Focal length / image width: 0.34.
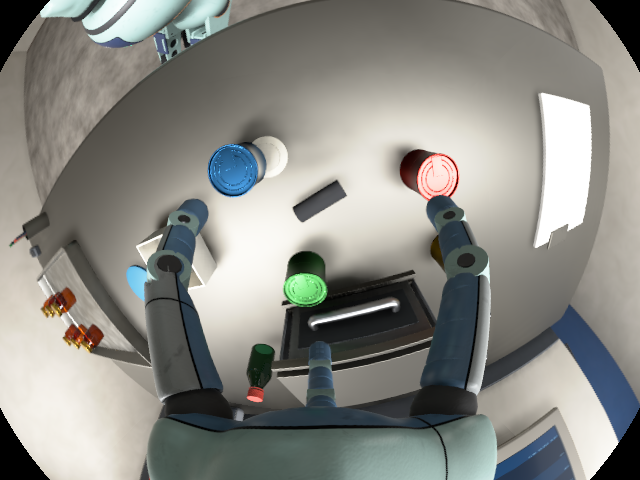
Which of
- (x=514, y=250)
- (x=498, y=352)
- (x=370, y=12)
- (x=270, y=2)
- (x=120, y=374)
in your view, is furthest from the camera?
(x=120, y=374)

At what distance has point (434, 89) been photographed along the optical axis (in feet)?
0.732

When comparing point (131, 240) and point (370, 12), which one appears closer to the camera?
point (370, 12)

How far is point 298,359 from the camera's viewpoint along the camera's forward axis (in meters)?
0.262

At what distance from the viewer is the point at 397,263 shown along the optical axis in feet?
1.147

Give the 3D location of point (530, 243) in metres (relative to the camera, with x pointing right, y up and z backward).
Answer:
(0.493, -0.008, -0.340)

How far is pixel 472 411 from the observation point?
31mm

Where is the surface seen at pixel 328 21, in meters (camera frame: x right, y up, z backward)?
(0.011, 0.285, -0.182)

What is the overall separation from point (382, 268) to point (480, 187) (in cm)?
22.2

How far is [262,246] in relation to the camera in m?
0.331

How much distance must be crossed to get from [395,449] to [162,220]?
1.331 ft

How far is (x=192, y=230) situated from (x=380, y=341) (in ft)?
0.862

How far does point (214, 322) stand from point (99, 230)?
0.347 metres

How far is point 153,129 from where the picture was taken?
236mm

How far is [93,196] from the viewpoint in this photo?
272 mm

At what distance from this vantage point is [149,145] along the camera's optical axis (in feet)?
0.808

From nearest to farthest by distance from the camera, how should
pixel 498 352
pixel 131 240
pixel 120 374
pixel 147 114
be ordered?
pixel 147 114
pixel 131 240
pixel 498 352
pixel 120 374

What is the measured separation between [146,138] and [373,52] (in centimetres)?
35.6

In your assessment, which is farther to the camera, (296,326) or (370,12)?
(296,326)

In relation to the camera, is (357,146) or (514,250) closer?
(357,146)

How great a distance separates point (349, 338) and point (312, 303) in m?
0.075

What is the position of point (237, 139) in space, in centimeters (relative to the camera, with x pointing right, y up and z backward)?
(-11.1, 13.5, -25.6)

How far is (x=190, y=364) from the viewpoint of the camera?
0.042 m
